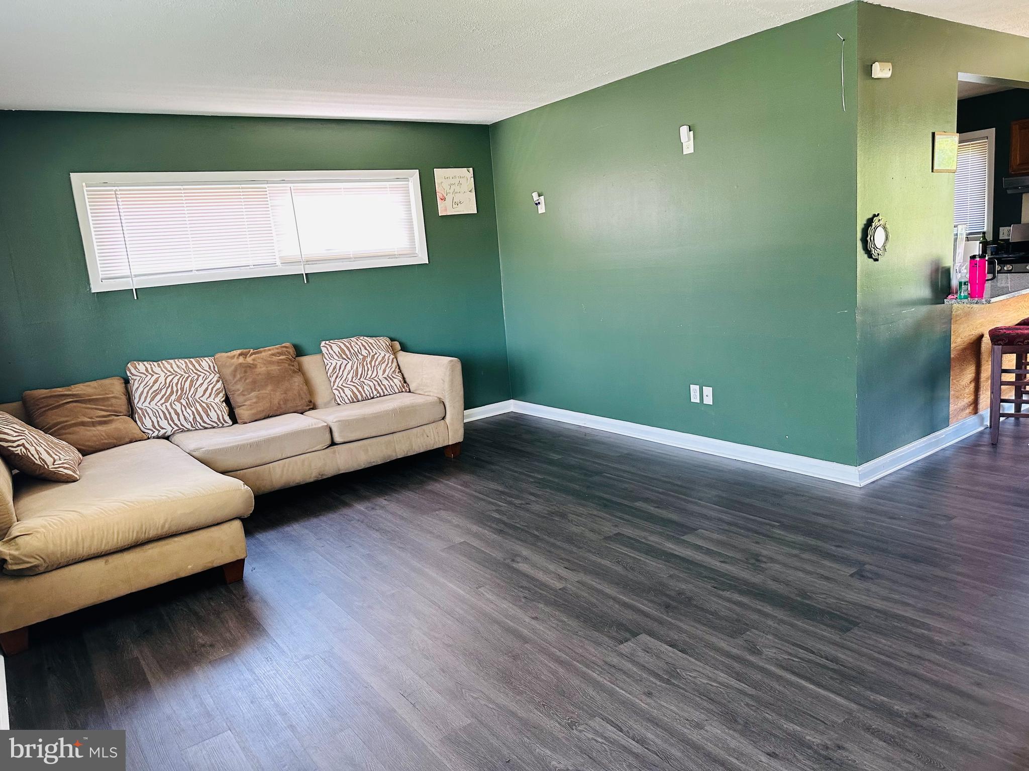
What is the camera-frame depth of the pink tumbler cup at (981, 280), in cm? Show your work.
Edges: (982, 256), (981, 299)
Actual size across the line of sight ≈ 24.8 cm
Size in the image = √((982 - 981)² + (299 - 256)²) = 43 px
Focal length ≈ 710 px
Distance from the camera = focal length × actual size / size in the image = 710 × 24.8 / 43 = 409.5 cm
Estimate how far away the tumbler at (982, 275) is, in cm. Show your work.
Edges: (982, 256), (980, 299)
Actual size across the line of sight ≈ 25.0 cm
Size in the image = √((982 - 980)² + (299 - 256)²) = 43 px
Distance from the camera = focal length × actual size / size in the image = 710 × 25.0 / 43 = 412.8 cm
